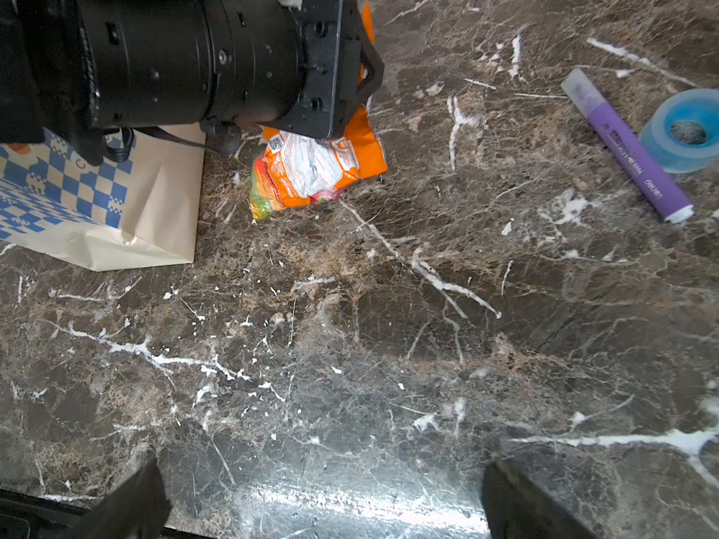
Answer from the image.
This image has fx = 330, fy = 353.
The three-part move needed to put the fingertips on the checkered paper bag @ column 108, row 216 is 7 inches to the left, 1 inch up and 8 inches forward.
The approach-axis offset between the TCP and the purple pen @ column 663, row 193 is 7 inches.
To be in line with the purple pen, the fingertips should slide 9 inches to the right.
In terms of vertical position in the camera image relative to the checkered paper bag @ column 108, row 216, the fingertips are further down.
